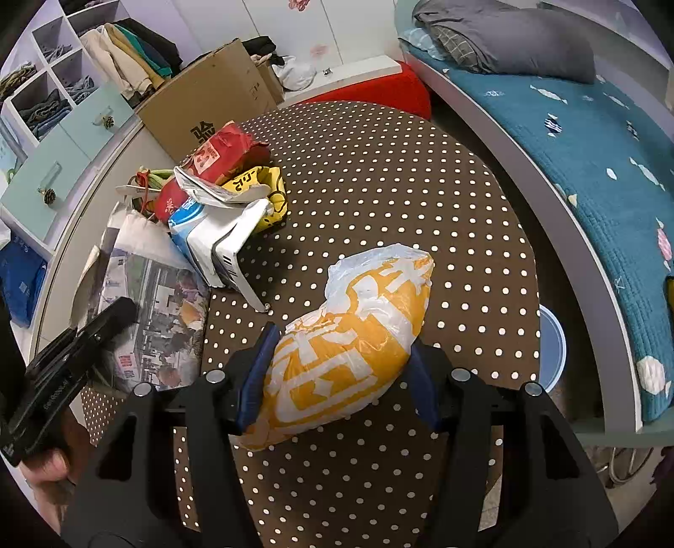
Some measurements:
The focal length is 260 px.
Operator: Locate the brown polka-dot tabletop and estimate the distance from the camera (millimetres).
Robot: (379, 190), 191 millimetres
Operator: Tell me the distance between the spot at pixel (177, 101) and the yellow-and-white plastic bag at pixel (350, 350).
Robot: ~1071 millimetres
